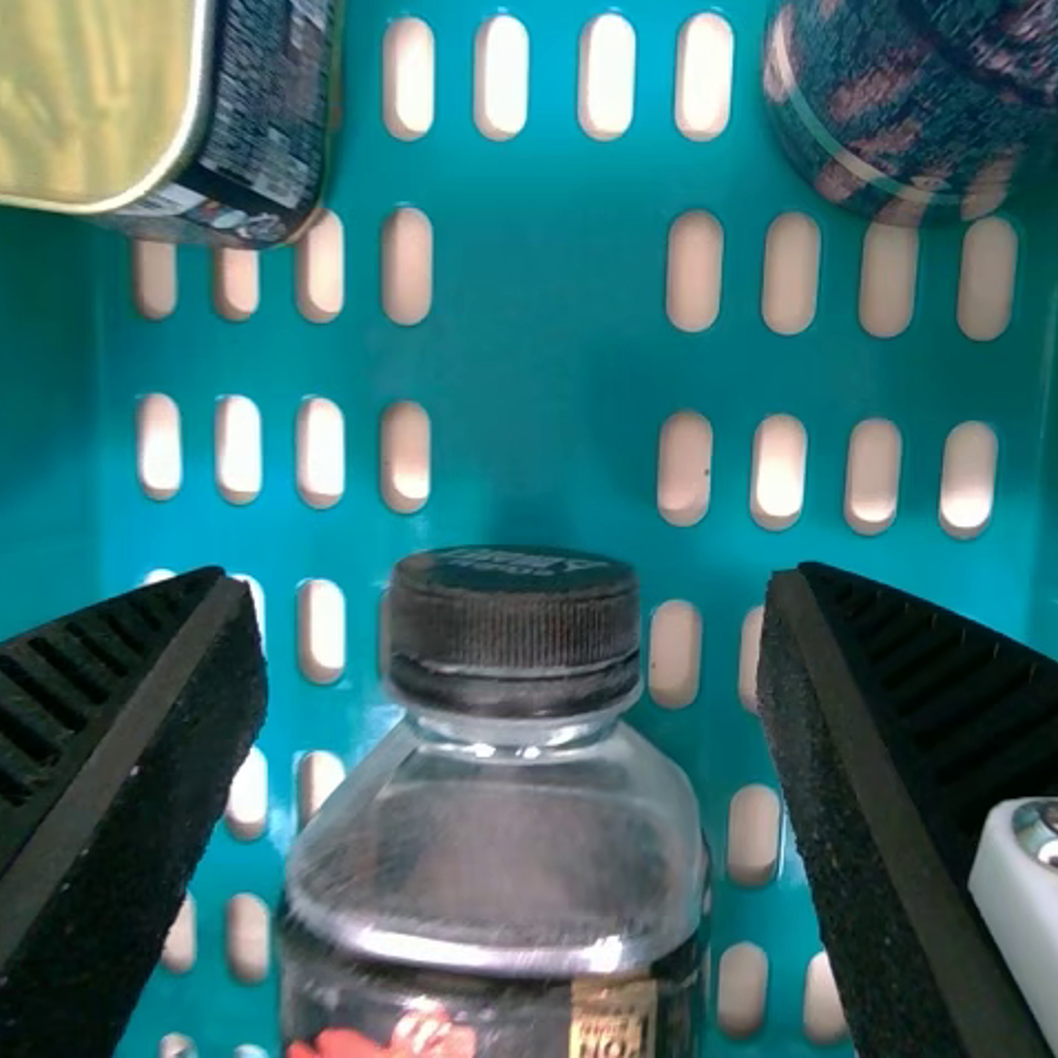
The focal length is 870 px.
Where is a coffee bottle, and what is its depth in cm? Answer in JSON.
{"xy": [501, 828], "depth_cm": 12.1}
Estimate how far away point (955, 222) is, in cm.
15.5
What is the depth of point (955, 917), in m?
0.066
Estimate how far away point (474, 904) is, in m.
0.115
